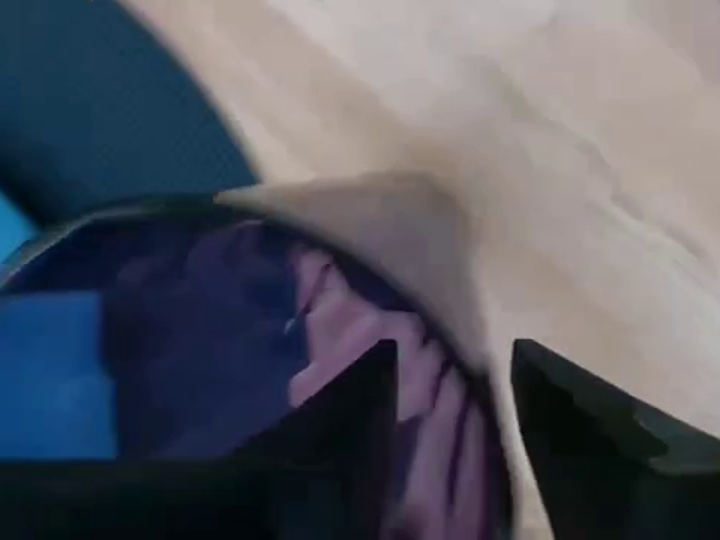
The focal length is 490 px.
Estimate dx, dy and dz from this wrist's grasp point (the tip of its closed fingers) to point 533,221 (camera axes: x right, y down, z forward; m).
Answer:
(0.054, -0.040, 0.095)

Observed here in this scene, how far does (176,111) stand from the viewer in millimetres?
229

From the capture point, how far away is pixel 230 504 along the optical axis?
36 millimetres

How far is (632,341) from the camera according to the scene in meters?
0.206

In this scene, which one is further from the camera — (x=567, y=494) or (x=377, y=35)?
(x=377, y=35)

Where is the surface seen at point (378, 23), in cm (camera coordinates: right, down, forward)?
(0.8, -10.0, 19.6)

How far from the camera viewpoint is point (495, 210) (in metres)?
0.206

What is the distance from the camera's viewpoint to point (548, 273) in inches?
8.17

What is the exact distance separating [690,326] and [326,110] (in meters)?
0.184

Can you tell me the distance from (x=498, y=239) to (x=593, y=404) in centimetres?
14.6

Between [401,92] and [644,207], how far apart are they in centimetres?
11.1

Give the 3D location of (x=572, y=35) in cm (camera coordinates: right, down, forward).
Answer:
(8.1, -9.0, 17.9)

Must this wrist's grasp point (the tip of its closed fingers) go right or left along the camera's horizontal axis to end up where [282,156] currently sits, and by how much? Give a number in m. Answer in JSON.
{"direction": "left", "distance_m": 0.055}

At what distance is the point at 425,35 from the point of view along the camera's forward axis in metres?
0.193

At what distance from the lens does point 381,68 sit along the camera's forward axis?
0.660ft

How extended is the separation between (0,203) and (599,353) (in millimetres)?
295

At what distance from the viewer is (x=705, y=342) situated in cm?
19.8

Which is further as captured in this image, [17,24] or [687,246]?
[17,24]

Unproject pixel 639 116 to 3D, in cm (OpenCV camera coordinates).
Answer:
(11.0, -6.0, 18.0)

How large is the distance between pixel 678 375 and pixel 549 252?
0.270 feet

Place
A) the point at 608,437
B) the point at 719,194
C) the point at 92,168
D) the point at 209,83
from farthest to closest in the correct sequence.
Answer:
1. the point at 92,168
2. the point at 209,83
3. the point at 719,194
4. the point at 608,437

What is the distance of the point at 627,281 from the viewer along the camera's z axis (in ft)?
0.653

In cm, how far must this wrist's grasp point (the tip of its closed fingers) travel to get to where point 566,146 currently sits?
12.6

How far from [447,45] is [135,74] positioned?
141 mm

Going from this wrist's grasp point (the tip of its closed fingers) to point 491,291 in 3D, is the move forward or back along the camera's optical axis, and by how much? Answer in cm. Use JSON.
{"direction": "forward", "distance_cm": 10.9}

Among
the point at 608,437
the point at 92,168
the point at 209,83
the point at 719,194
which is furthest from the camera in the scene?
the point at 92,168
